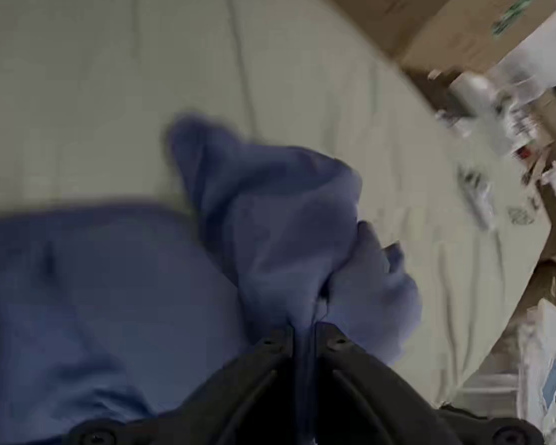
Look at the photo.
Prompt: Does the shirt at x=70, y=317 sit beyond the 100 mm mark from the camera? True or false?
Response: true

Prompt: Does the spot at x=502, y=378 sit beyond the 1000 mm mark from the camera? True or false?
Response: false

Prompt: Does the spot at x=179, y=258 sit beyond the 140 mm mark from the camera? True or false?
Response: true

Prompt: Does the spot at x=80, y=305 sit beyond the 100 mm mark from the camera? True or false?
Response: true

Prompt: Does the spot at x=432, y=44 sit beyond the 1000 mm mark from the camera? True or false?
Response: false

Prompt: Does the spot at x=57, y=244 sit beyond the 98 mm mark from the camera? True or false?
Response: true

